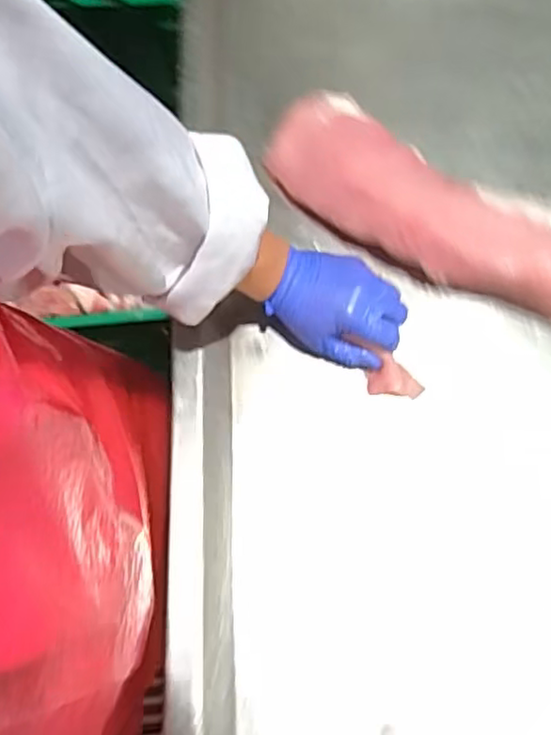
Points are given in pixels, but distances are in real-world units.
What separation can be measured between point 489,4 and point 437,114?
19.5cm

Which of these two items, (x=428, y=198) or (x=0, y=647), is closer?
(x=0, y=647)

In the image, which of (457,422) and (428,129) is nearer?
(457,422)

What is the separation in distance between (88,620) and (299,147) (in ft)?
1.50

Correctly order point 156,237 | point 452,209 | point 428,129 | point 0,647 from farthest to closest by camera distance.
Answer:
point 428,129 → point 452,209 → point 156,237 → point 0,647

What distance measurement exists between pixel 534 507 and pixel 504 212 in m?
0.27

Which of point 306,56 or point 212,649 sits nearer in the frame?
point 212,649

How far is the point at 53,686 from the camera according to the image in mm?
316

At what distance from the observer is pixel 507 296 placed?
0.58 metres

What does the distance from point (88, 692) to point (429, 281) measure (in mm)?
429

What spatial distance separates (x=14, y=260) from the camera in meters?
0.32

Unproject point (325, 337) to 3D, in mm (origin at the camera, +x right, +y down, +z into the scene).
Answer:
(47, -28, 563)

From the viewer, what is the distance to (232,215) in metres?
0.46

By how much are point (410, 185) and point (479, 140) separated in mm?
143

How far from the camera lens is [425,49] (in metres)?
0.69

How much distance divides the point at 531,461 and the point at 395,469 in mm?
120

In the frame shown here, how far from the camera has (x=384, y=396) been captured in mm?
583

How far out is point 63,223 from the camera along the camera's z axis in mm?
314

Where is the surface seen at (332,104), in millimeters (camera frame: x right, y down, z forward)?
(60, -275, 637)

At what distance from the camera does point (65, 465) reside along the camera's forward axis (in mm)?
324

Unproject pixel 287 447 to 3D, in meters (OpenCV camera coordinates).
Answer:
(0.013, 0.073, 0.594)

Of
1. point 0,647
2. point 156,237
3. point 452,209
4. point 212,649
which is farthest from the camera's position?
point 452,209

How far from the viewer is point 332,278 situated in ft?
1.76
